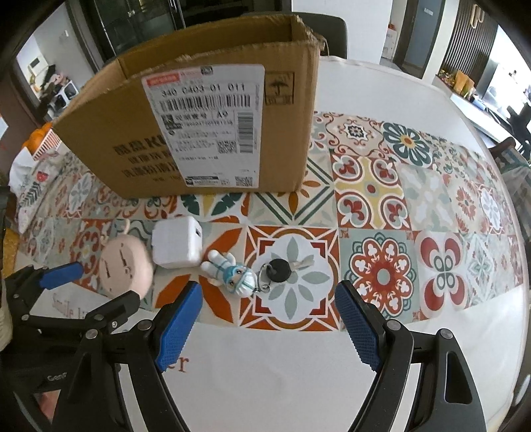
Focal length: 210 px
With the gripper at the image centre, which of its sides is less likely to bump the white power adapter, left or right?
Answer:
right
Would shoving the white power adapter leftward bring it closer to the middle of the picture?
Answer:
no
